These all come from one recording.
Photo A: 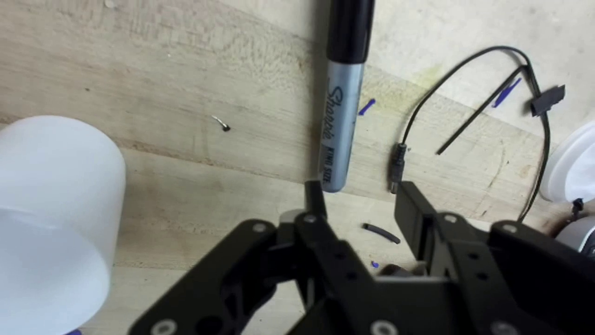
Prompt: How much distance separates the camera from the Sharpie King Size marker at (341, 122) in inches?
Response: 8.1 in

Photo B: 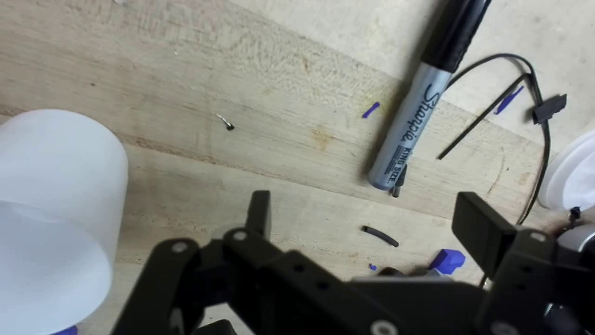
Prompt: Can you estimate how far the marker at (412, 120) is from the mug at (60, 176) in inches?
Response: 7.6 in

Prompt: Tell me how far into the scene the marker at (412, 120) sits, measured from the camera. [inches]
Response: 8.9 in

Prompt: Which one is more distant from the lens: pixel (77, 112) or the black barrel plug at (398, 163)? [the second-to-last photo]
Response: The black barrel plug at (398, 163)

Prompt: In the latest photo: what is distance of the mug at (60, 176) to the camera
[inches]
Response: 5.2 in

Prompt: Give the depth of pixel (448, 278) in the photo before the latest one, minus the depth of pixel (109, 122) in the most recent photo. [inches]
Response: -3.5 in

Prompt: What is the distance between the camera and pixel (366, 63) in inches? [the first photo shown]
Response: 8.4 in

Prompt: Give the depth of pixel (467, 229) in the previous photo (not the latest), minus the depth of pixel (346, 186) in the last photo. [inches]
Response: -5.5 in

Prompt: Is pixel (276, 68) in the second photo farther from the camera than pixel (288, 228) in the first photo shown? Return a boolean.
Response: True

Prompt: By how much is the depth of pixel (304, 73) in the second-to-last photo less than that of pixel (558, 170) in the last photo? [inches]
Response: 4.5 in

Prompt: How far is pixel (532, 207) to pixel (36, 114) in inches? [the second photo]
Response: 16.3 in

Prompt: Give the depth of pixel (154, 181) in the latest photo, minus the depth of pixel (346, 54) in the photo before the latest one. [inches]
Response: 1.1 in

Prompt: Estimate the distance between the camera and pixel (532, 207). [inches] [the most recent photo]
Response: 13.7 in

